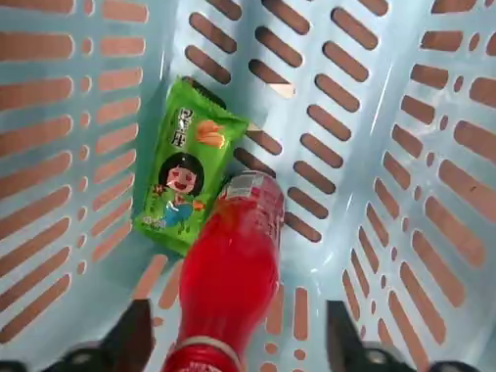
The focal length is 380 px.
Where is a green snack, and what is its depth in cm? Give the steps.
Pixel: (200, 132)
Endpoints: (155, 155), (220, 184)
Apparent size = √((220 − 155)² + (184 − 155)²) = 71 px
True size ≈ 5.0 cm
Depth = focal length × true size / apparent size = 380 × 5.0 / 71 = 26.8 cm
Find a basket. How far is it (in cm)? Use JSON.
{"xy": [398, 73], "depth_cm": 25.5}
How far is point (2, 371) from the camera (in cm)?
9.5
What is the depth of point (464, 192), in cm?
16.1
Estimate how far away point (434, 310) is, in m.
0.166
